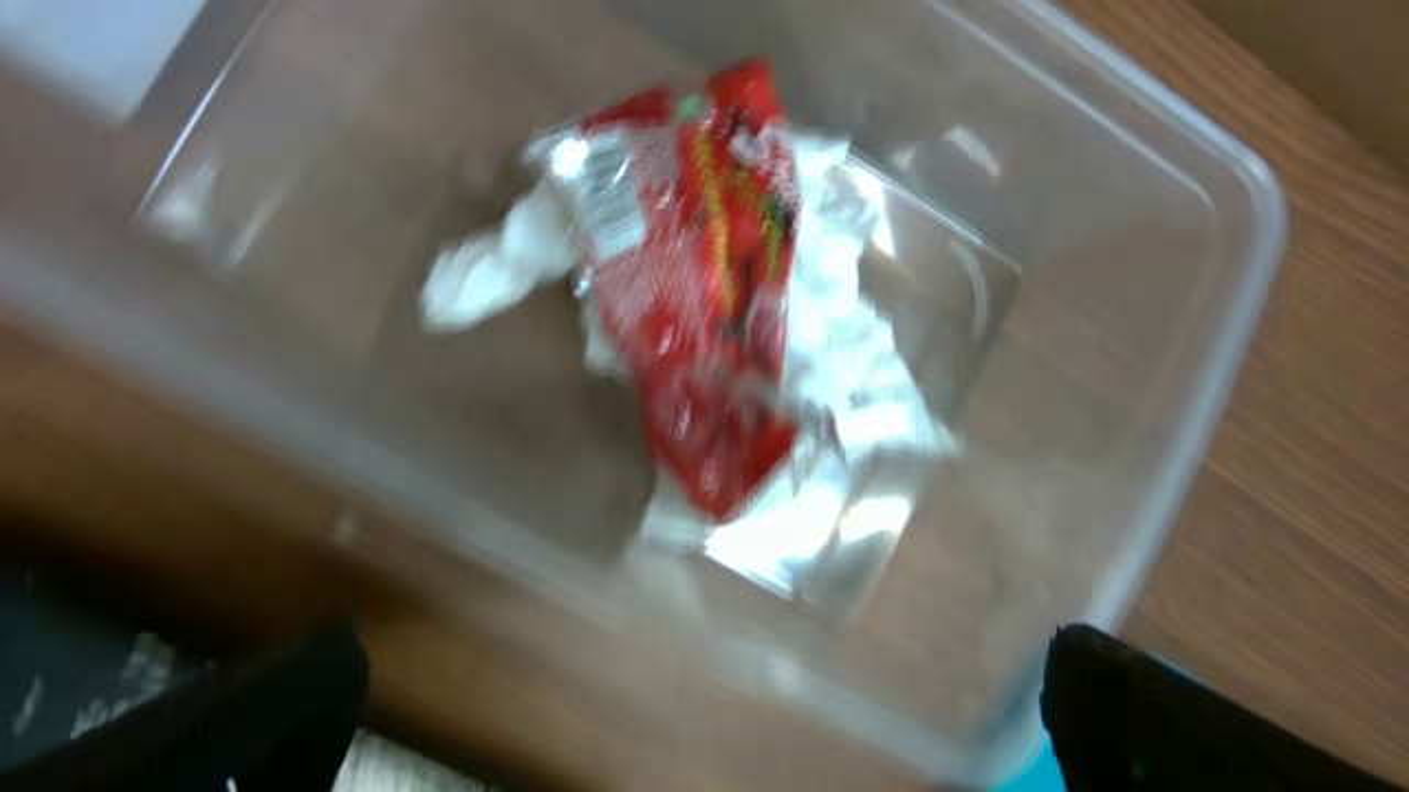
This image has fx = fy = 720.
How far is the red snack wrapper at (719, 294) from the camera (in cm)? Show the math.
Actual size: about 11.8 cm
Edge pixels: (646, 91), (779, 461)
Size in the image = sqrt((779 - 646)^2 + (461 - 91)^2) = 393 px
Distance = focal length * actual size / size in the image = 720 * 11.8 / 393 = 21.6 cm
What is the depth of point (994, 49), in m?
0.219
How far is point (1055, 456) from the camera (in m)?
0.289
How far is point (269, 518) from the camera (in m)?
0.241
